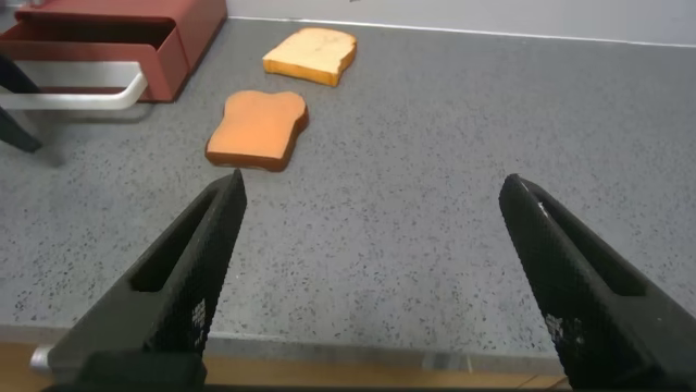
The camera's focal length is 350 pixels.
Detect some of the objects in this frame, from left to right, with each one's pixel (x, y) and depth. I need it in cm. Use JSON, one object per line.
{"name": "brown toast slice", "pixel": [259, 130], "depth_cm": 37.3}
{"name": "white bread slice", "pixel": [321, 56], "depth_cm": 49.2}

